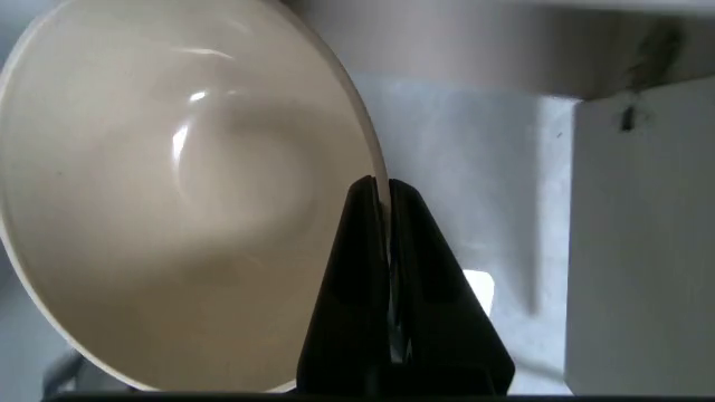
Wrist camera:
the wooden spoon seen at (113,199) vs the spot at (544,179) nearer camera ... Not visible.
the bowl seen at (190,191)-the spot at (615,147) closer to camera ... The bowl seen at (190,191).
